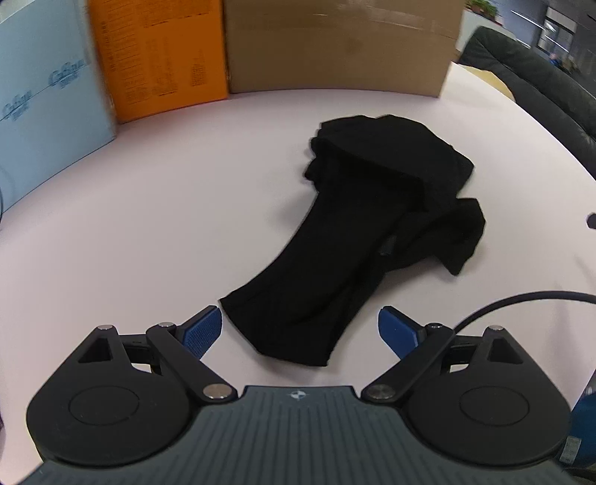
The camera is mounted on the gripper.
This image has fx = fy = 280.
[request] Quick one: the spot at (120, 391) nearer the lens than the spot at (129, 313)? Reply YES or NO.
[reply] YES
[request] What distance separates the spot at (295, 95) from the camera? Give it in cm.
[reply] 41.1
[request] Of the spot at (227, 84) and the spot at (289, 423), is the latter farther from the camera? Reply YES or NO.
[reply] NO
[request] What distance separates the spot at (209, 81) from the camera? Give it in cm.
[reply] 37.9
